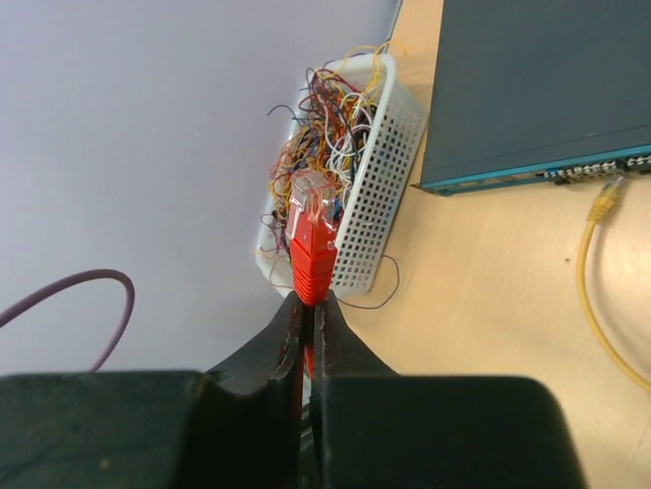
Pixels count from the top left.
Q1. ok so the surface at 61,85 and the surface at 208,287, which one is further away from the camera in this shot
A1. surface at 208,287

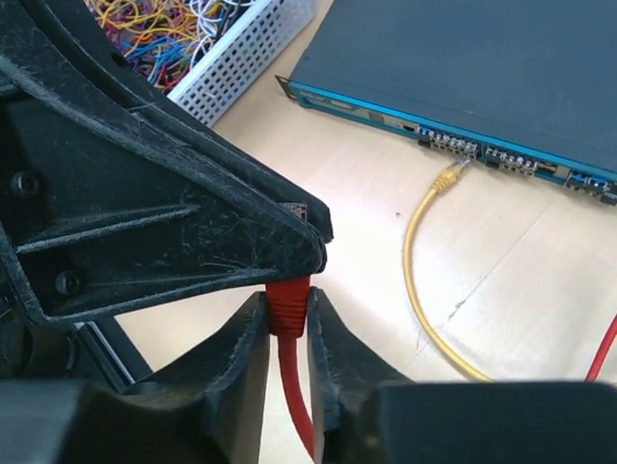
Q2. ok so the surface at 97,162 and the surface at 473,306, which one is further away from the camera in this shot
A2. surface at 473,306

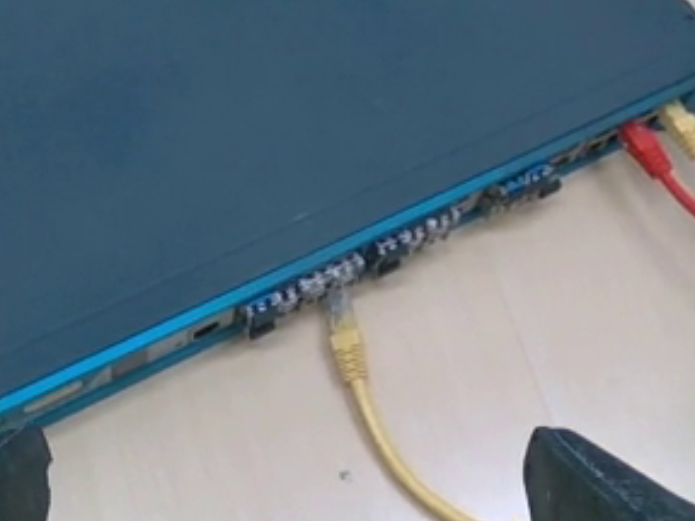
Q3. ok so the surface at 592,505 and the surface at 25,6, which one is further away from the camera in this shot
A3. surface at 25,6

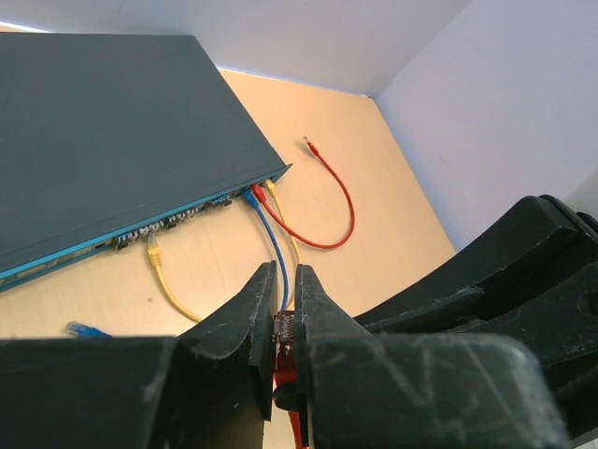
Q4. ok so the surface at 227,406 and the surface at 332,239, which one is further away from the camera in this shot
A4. surface at 332,239

